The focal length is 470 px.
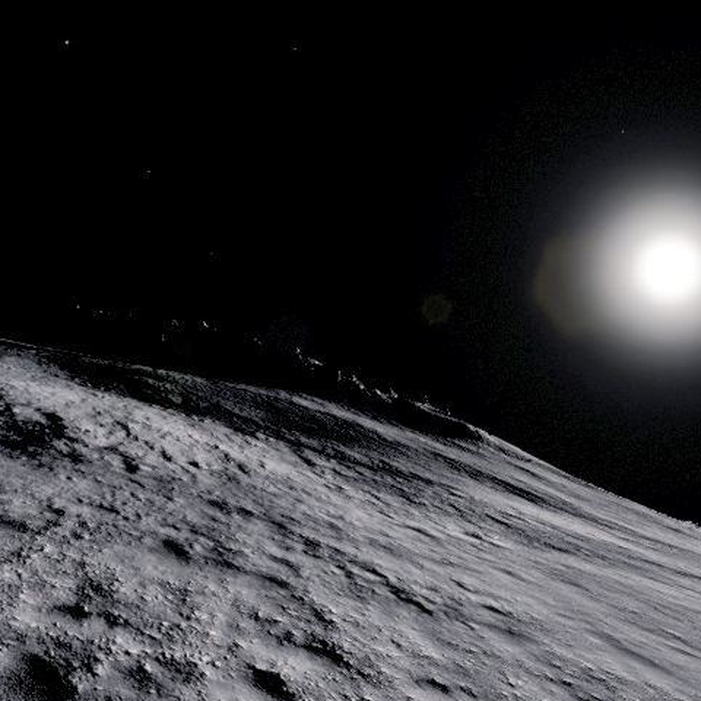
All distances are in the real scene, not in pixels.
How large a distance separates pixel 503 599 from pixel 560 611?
137cm

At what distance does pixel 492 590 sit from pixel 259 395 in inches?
1576

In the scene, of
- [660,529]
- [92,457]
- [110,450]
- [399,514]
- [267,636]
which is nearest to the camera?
[267,636]

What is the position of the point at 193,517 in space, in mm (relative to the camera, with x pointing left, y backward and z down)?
(3350, -10520, 3604)

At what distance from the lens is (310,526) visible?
1255 centimetres

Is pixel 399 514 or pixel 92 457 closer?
pixel 92 457

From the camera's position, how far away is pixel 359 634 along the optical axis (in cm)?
656

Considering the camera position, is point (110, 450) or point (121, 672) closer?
point (121, 672)

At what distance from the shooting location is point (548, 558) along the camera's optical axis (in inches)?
673

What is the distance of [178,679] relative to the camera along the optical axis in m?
4.61

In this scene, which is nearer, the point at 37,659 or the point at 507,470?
the point at 37,659

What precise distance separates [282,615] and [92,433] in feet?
48.4

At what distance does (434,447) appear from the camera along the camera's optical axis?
170 feet

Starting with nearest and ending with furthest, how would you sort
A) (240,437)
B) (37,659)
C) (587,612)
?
(37,659) → (587,612) → (240,437)

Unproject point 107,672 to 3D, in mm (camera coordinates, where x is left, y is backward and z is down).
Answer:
(2150, -4474, 2866)

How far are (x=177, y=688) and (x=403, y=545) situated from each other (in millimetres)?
9431

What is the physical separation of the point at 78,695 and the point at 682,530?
7611cm

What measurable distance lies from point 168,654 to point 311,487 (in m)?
14.7

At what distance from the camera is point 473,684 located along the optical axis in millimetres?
5910

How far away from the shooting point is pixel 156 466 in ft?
51.1

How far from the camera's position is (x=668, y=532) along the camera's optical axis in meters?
51.3

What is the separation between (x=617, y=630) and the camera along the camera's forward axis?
989 cm

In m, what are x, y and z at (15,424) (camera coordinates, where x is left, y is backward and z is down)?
(11.34, -16.68, 2.50)
